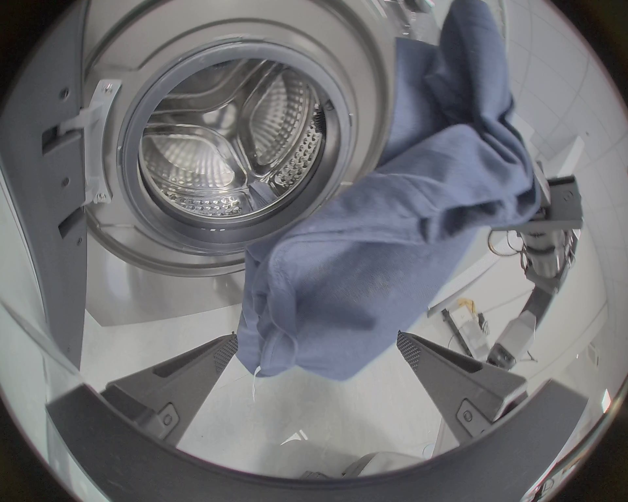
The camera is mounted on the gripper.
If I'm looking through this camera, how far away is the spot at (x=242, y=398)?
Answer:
The depth is 35.7 cm.
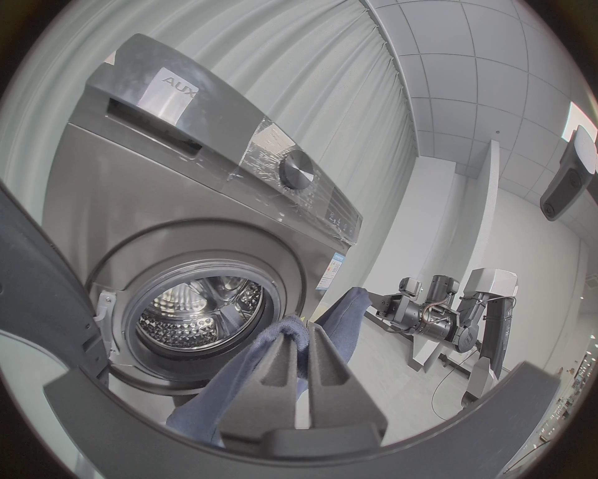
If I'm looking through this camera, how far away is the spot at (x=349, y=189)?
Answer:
The depth is 129.4 cm.
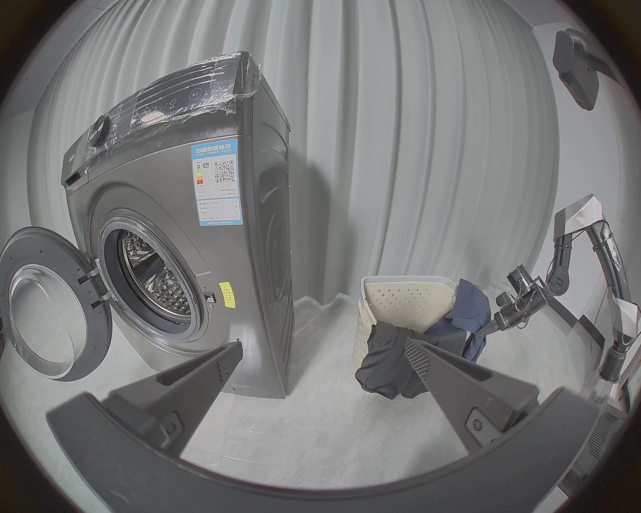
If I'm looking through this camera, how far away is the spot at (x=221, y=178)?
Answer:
The depth is 18.9 cm.
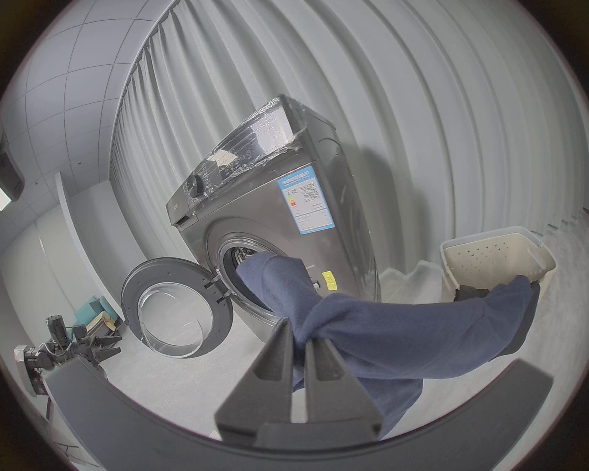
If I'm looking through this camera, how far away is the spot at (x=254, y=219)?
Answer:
The depth is 33.9 cm.
